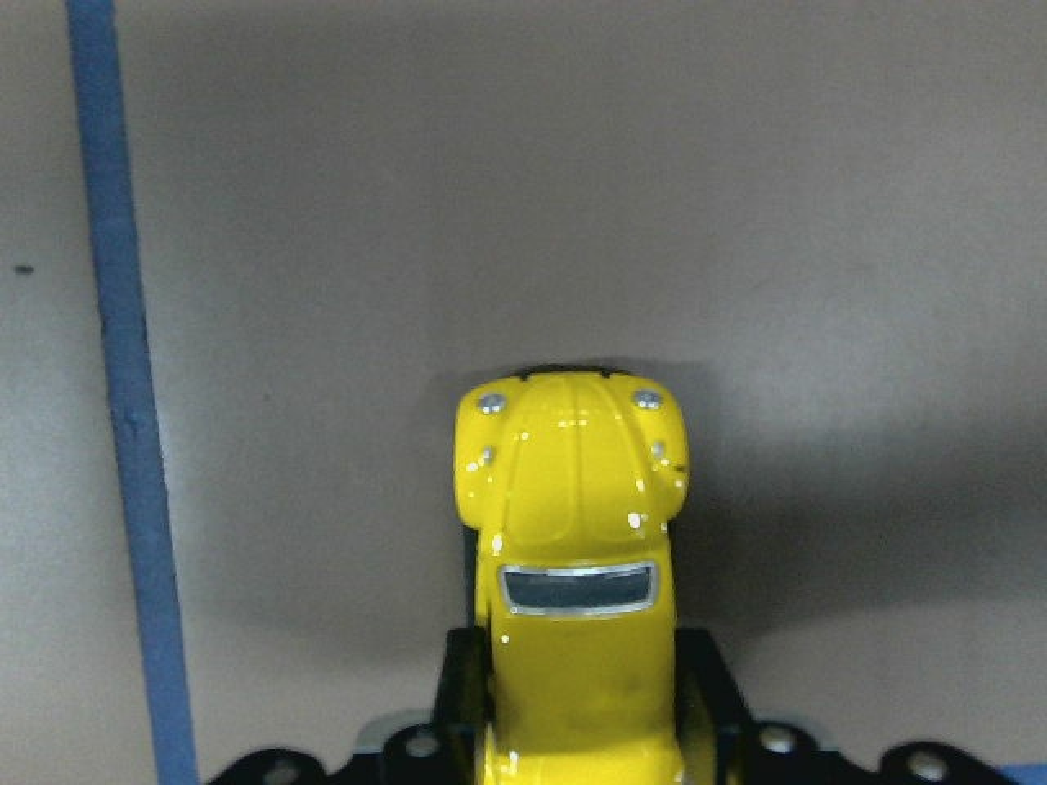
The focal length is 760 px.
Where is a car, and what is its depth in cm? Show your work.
Pixel: (568, 453)
Endpoints: (475, 575), (671, 575)
Size in the image = 671 - 475 = 196 px
Real size: about 3.7 cm
Depth = focal length * real size / size in the image = 760 * 3.7 / 196 = 14.3 cm
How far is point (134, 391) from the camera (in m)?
0.172
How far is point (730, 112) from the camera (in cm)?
16.6
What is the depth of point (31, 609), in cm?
17.9
